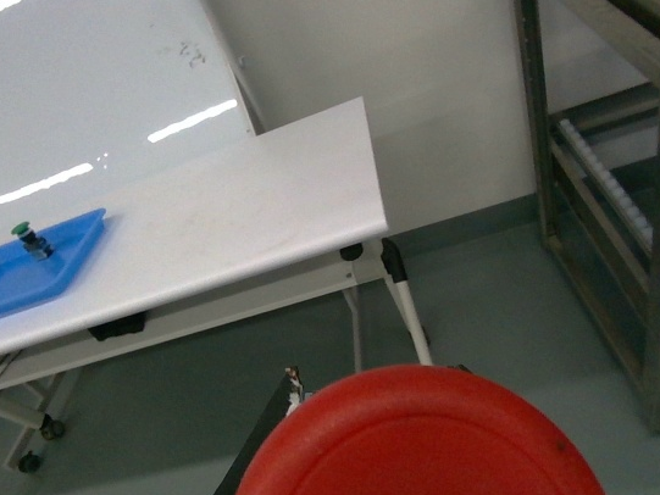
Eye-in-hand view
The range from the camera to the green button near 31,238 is 0.96 m.
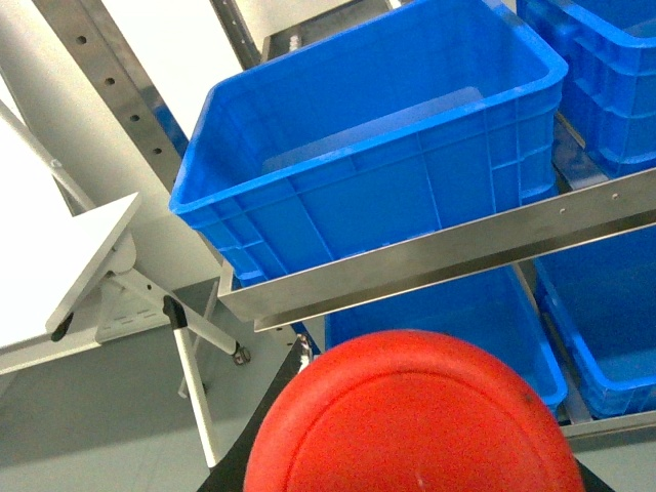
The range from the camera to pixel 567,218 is 0.48 m.
